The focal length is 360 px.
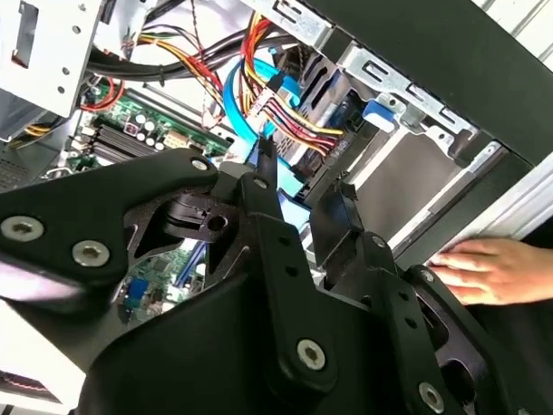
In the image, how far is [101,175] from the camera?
3.30 inches

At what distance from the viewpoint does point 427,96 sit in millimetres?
167

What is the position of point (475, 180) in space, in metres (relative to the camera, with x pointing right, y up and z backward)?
(0.109, 0.015, -0.194)

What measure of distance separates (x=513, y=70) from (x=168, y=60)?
25.8 cm

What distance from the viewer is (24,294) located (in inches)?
2.41

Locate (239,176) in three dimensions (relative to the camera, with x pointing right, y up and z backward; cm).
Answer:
(-1.2, 1.0, -11.9)

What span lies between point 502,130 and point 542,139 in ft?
0.074

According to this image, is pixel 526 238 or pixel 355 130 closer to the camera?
pixel 355 130

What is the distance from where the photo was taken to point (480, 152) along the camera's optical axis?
0.187 metres

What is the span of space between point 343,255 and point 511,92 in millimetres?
114

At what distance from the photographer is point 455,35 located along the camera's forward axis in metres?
0.148

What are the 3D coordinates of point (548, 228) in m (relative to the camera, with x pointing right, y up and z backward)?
(0.350, -0.028, -0.454)

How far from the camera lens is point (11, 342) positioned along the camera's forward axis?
2.55 inches

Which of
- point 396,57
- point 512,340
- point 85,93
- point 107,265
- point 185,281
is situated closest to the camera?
point 107,265

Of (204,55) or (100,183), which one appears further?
(204,55)

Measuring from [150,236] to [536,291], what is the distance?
49.1 centimetres

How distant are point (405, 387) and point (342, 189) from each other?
3.65 inches

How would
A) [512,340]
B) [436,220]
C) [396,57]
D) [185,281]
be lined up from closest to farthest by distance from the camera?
1. [396,57]
2. [436,220]
3. [185,281]
4. [512,340]

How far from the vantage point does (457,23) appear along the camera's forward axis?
0.145 metres

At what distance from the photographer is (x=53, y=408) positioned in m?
0.326

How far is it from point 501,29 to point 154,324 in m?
0.171

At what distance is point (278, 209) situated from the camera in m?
0.108

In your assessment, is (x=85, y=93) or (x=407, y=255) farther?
(x=85, y=93)
